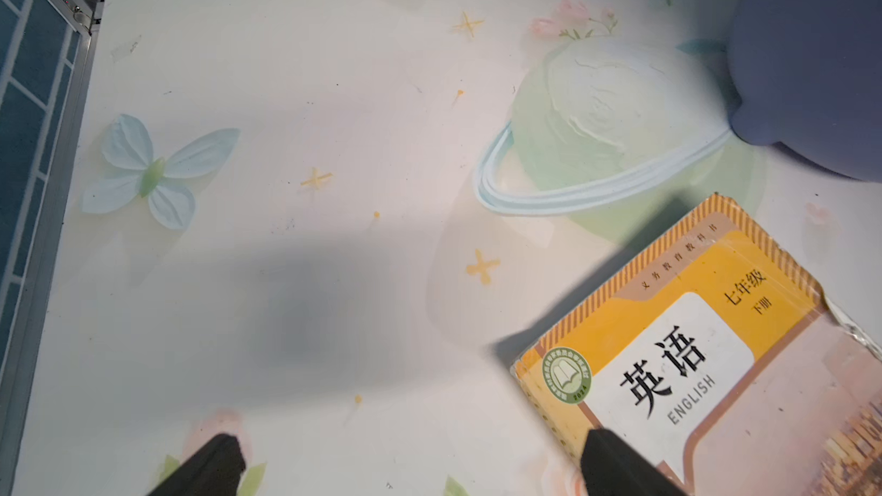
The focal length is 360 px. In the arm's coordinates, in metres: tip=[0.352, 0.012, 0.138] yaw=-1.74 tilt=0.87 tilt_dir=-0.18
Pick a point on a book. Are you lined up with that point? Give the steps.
Book: at (708, 355)
Where the gripper would land, going straight down: (412, 407)
Gap right in the image ≈ 0.180 m
Gap up in the image ≈ 0.027 m
Image right, in the arm's axes = (cos(yaw), sin(yaw)) = (cos(-1.74), sin(-1.74)) = (-0.168, -0.986)
Image up, in the arm's axes = (-sin(yaw), cos(yaw)) = (0.986, -0.168)
Move = gap right · image right + gap up · image up = 0.180 · (-0.168, -0.986) + 0.027 · (0.986, -0.168) = (-0.004, -0.182) m
Target = tip + move = (0.352, 0.012) + (-0.004, -0.182) = (0.348, -0.170) m
Distance to move = √((-0.004)² + (-0.182)²) = 0.182 m
Lined up (within 0.02 m)? 0.182 ≥ 0.02, so no
